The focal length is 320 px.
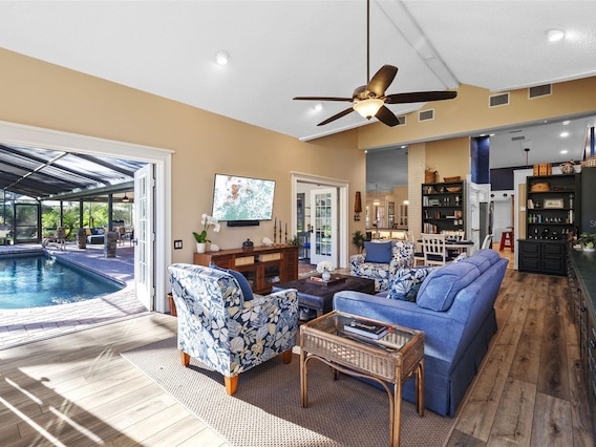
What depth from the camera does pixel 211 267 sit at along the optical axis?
8.56 feet

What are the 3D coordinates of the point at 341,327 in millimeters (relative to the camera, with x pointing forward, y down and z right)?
(2263, 745, 309)

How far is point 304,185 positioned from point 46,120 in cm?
727

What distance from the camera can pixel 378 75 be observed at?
8.45ft

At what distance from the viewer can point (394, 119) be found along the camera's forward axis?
3.34 m

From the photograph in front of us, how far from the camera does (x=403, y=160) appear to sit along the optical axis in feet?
35.9

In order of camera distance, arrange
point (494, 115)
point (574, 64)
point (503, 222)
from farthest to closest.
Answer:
point (503, 222) > point (494, 115) > point (574, 64)

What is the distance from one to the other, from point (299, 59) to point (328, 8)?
822mm

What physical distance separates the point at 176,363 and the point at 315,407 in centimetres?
137

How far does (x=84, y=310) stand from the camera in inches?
173

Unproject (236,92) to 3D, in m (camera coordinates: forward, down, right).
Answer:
(4.47, -1.85, -0.87)

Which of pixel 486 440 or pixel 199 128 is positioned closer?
pixel 486 440

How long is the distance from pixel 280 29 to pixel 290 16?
204 mm

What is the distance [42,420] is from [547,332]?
4.75m

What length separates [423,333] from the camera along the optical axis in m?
2.06

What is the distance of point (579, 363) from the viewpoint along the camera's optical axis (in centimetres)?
287

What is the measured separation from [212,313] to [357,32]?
11.9 ft

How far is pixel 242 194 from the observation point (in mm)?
5216

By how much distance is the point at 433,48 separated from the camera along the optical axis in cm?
453

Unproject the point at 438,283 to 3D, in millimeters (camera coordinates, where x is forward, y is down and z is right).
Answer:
(2178, 412, 954)

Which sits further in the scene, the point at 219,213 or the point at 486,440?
the point at 219,213

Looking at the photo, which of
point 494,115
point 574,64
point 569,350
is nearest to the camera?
point 569,350

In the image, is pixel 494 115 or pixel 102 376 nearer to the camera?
pixel 102 376
